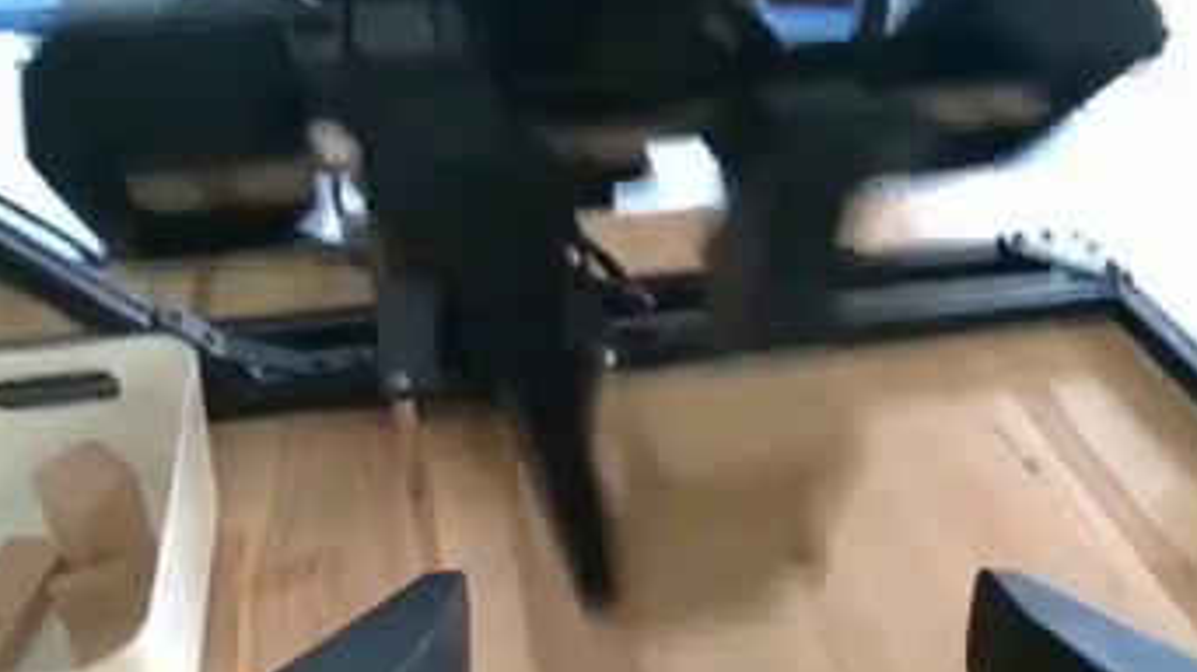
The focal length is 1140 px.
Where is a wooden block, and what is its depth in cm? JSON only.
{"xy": [85, 484], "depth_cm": 47.8}
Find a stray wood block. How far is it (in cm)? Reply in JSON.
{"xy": [99, 593], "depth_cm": 46.3}
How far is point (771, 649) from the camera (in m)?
0.474
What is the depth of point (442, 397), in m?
0.600
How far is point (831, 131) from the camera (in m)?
0.184
